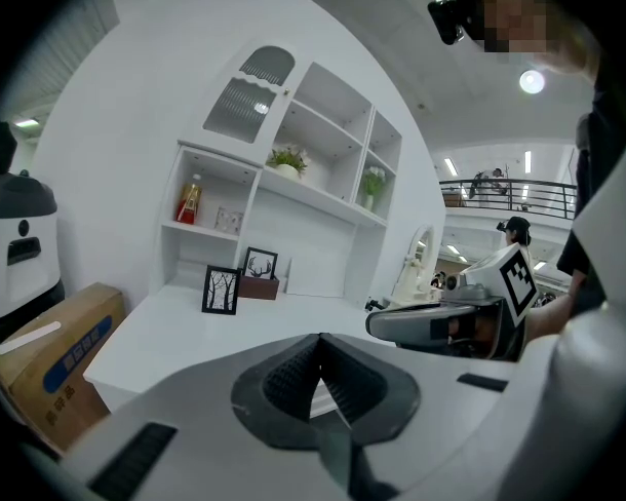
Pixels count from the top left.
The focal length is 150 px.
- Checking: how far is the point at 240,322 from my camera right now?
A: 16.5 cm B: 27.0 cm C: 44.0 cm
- C
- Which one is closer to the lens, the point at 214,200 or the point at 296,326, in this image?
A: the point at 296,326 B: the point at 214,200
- A
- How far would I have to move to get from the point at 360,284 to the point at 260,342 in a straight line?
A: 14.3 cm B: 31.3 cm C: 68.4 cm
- C
